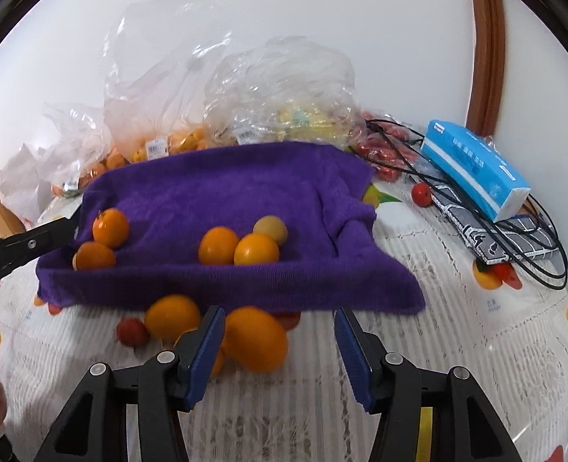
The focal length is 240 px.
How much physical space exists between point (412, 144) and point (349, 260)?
282 millimetres

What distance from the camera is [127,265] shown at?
0.645ft

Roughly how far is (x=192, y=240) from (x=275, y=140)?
0.547 feet

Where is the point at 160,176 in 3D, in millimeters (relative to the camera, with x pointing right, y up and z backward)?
(-173, 80, -302)

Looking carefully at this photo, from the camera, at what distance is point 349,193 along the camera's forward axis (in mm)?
210

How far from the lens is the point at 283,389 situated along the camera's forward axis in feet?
0.405

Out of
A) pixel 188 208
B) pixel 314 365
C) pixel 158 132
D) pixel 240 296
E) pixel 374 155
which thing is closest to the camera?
pixel 314 365

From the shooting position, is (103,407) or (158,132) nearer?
(103,407)

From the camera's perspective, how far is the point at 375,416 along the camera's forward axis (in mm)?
104

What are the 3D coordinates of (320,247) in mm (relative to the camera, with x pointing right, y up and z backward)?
(30, -14, -196)

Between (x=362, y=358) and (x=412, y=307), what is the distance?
10.7 cm

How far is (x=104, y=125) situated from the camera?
250 millimetres

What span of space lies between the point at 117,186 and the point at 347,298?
1.131 ft

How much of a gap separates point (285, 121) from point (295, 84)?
5.2cm

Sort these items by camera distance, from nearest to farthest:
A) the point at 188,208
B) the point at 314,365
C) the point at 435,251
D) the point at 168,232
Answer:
the point at 314,365 → the point at 435,251 → the point at 168,232 → the point at 188,208

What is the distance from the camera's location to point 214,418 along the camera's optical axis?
10.8 cm

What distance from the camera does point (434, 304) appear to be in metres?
0.157

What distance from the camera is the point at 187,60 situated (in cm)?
21.5

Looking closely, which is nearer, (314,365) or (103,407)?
(103,407)

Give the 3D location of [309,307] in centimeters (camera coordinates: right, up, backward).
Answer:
(1.8, -5.3, -16.1)

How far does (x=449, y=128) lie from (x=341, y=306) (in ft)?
0.916

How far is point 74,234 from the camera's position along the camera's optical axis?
0.221 metres

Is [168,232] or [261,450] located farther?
[168,232]
